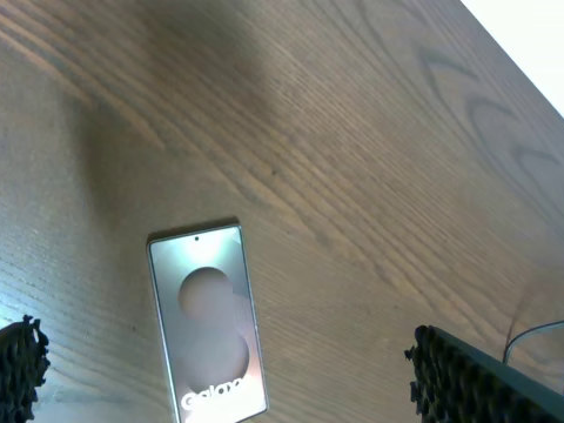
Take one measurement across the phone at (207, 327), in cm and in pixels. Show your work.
Actual size ~ 7.8 cm
Edge pixels: (161, 334), (255, 320)
Size in pixels = sqrt((255 - 161)**2 + (334 - 320)**2) = 95 px
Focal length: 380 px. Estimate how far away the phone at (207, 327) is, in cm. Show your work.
Depth = focal length * actual size / size in pixels = 380 * 7.8 / 95 = 31.2 cm
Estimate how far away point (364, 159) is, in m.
0.387
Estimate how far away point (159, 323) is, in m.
0.295
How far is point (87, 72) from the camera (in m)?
0.276
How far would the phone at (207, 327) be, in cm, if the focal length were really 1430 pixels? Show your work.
Depth = focal length * actual size / size in pixels = 1430 * 7.8 / 95 = 117.4 cm
